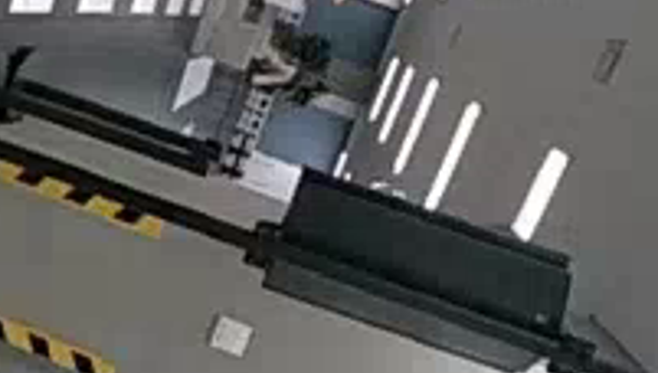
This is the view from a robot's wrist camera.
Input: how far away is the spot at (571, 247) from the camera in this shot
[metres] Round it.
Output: Approx. 3.7 meters.
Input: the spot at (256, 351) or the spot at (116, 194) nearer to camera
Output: The spot at (116, 194).
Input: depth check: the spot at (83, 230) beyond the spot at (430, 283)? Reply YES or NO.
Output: YES.
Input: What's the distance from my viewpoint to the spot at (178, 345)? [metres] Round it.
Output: Approx. 2.4 meters.
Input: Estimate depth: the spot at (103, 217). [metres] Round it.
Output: Approx. 2.3 meters.
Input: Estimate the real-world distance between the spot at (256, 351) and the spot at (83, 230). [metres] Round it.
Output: Approx. 0.7 meters.
